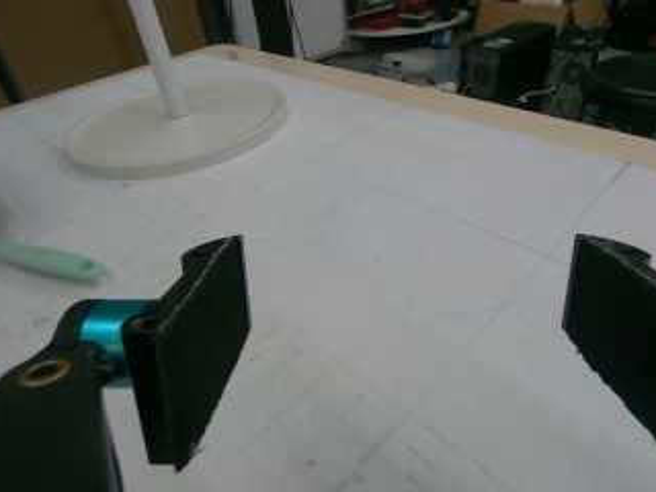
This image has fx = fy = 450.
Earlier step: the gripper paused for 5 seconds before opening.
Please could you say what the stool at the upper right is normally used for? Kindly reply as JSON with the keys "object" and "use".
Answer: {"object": "stool", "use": "sitting on"}
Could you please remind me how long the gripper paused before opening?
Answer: The gripper paused for 5 seconds before opening.
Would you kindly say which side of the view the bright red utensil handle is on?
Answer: The handle is pale green, on the left
What's the camera's distance to the point @ (33, 259) (cm)? Number only.
Answer: 28.5
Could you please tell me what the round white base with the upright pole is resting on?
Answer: On the white tabletop
